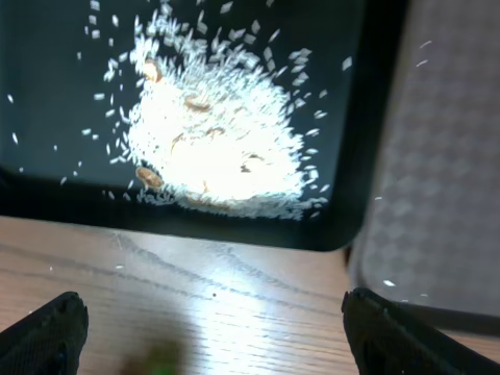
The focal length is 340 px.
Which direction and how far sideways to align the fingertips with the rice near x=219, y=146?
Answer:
right: 0.6 cm
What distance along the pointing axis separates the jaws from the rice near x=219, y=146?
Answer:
15.4 cm
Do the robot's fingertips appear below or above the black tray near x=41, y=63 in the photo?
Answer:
below
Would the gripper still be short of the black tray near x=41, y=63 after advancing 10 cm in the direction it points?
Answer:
yes
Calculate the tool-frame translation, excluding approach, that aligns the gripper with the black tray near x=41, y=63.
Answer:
left: 11.8 cm, up: 4.7 cm
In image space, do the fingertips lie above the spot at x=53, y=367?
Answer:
yes
